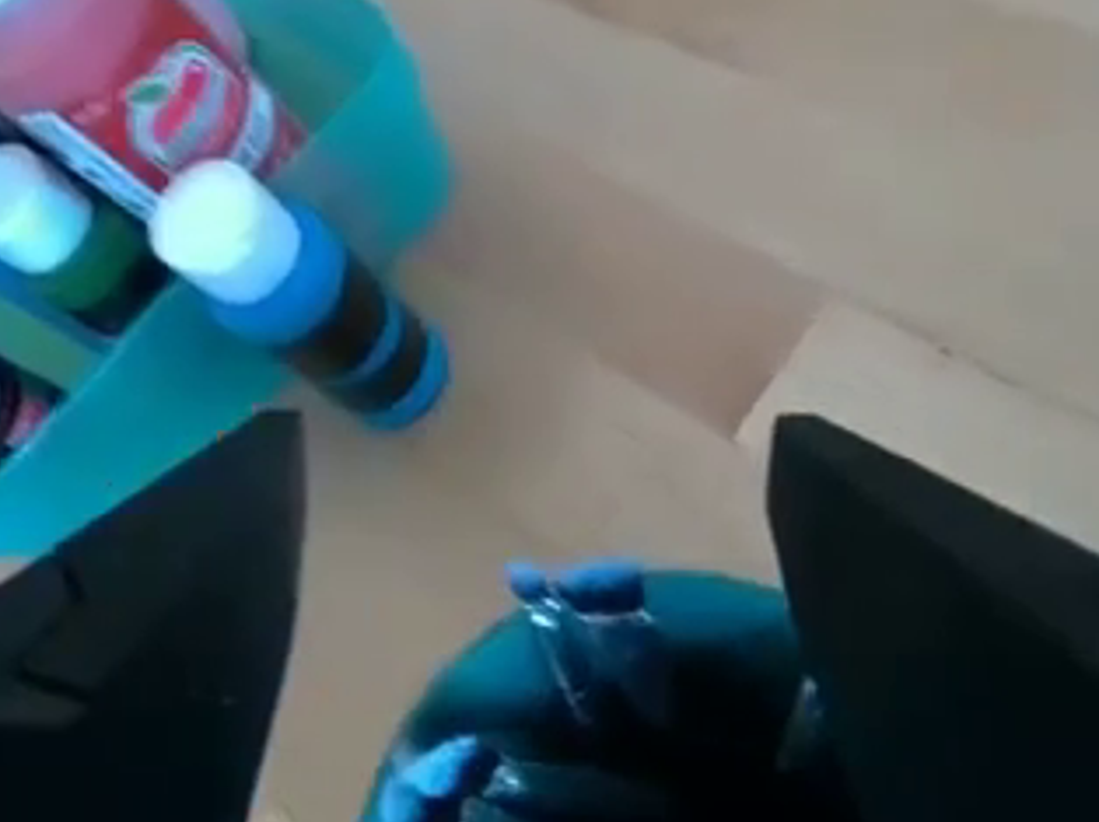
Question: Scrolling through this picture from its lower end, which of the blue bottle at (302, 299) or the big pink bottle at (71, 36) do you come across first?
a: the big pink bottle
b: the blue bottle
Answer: b: the blue bottle

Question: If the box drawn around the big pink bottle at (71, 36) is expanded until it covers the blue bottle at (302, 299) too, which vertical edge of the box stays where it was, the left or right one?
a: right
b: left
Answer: b: left

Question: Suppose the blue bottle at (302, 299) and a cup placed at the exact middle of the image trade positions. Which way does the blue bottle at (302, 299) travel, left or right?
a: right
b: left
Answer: a: right

